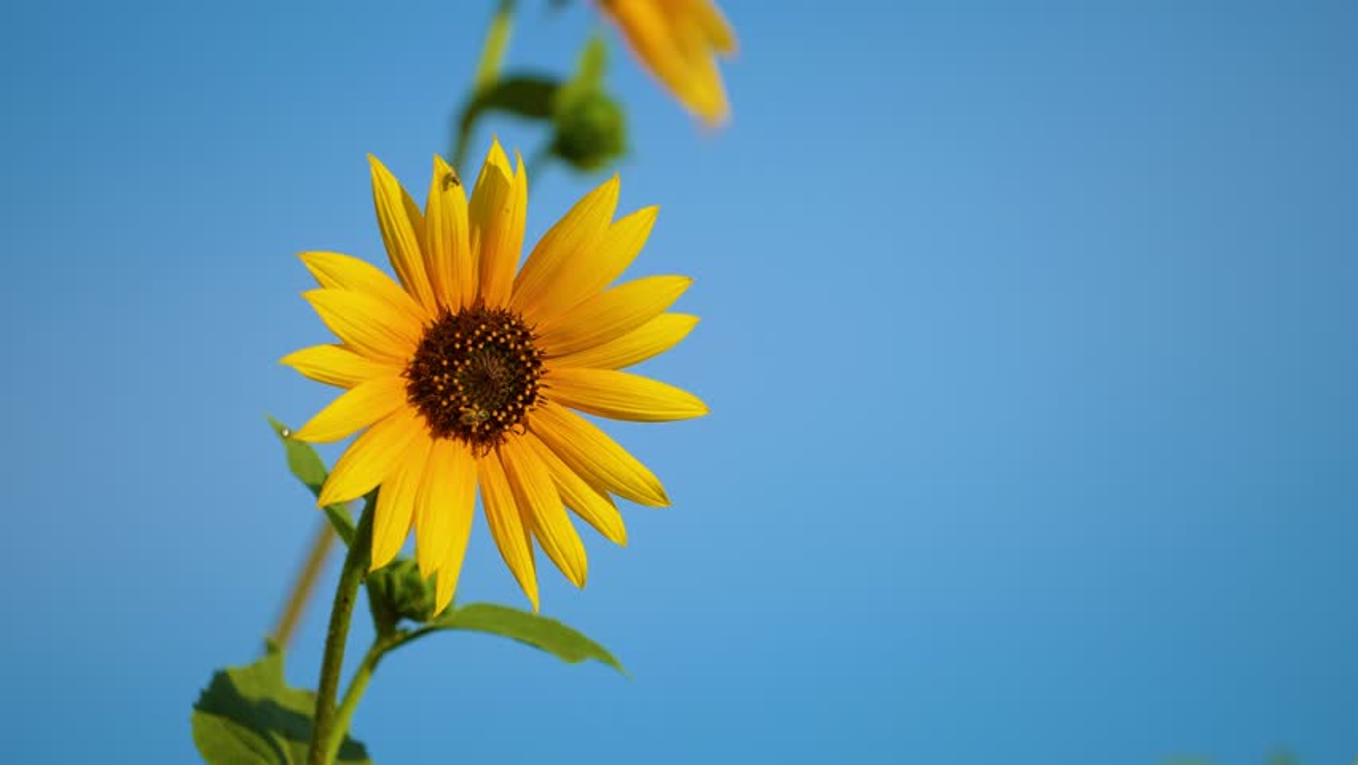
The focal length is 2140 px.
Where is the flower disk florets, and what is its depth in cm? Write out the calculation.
Pixel: (475, 375)
Endpoints: (448, 437), (502, 309)
Apparent size = sqrt((502 - 448)^2 + (437 - 309)^2) = 139 px
Real size ≈ 2.7 cm
Depth = focal length * real size / apparent size = 2140 * 2.7 / 139 = 41.6 cm
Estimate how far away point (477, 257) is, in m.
0.416
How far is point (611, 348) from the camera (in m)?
0.424
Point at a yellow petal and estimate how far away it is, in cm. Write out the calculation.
Pixel: (498, 225)
Endpoints: (494, 306), (499, 142)
Apparent size = sqrt((499 - 494)^2 + (306 - 142)^2) = 164 px
Real size ≈ 3.1 cm
Depth = focal length * real size / apparent size = 2140 * 3.1 / 164 = 40.5 cm
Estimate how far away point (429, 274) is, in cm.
41.3
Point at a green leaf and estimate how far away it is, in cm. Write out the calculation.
Pixel: (526, 631)
Endpoints: (443, 612), (625, 670)
Apparent size = sqrt((625 - 443)^2 + (670 - 612)^2) = 191 px
Real size ≈ 3.9 cm
Depth = focal length * real size / apparent size = 2140 * 3.9 / 191 = 43.7 cm
